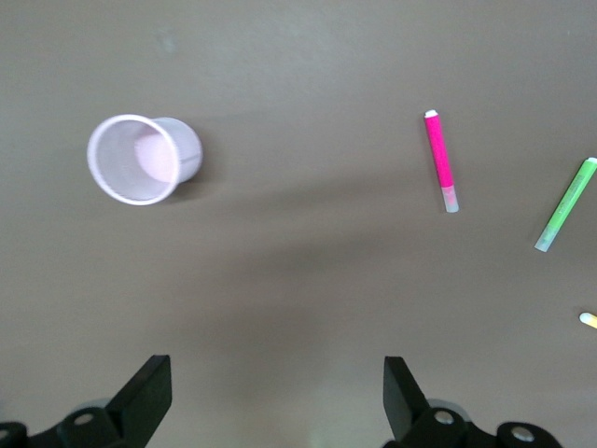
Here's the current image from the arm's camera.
Which is closest to the camera between the spot at pixel (398, 63) and the spot at pixel (444, 341)?
A) the spot at pixel (398, 63)
B) the spot at pixel (444, 341)
Answer:
A) the spot at pixel (398, 63)
What's the camera's distance to the spot at pixel (524, 330)?
A) 42.2 in
B) 10.5 in
C) 21.0 in
Answer:
C) 21.0 in
What distance is the spot at pixel (236, 209) from the camera at?
A) 4.1 in
B) 18.6 in
C) 8.7 in
D) 39.8 in
Answer:
B) 18.6 in
What distance is the spot at pixel (87, 225) from the camera at?
A) 9.2 in
B) 18.8 in
C) 4.5 in
Answer:
B) 18.8 in
If you measured straight from the spot at pixel (236, 209) to the spot at pixel (167, 133) with a ruler, what would you get?
A) 5.7 in
B) 11.6 in
Answer:
A) 5.7 in
What's the range from the camera to the spot at pixel (167, 133)?
A) 13.9 in
B) 6.7 in
Answer:
A) 13.9 in
How far does the camera sit from the spot at pixel (161, 220)?
A) 38.4 in
B) 18.7 in
C) 55.0 in
D) 26.8 in
Answer:
B) 18.7 in
Let me check the distance from the spot at pixel (524, 330) to the spot at pixel (87, 225).
A) 25.2 in
B) 121.0 in
C) 55.2 in
Answer:
A) 25.2 in
